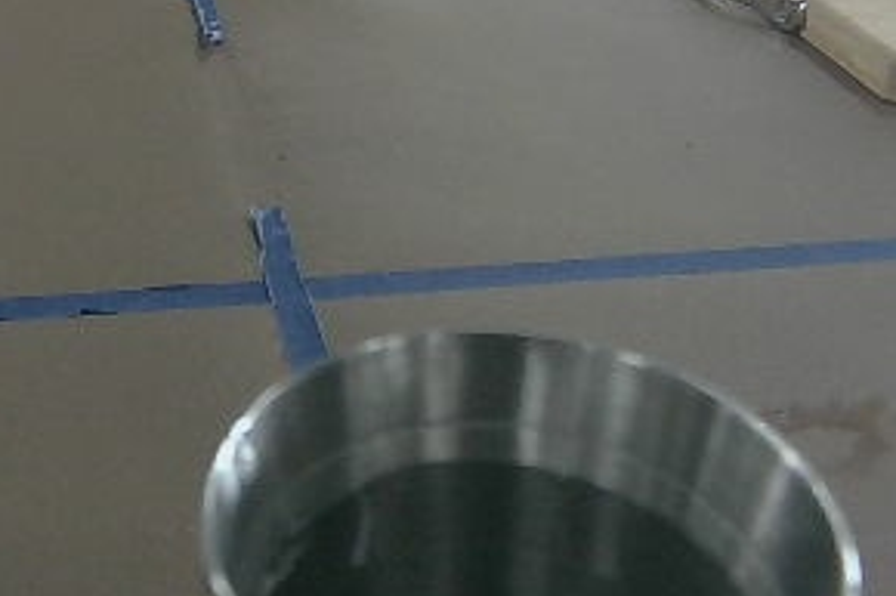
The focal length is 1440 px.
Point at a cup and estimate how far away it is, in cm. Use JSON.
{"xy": [532, 588], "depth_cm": 13.0}
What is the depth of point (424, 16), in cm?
52.5
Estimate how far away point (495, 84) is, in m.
0.472
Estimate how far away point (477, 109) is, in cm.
45.4
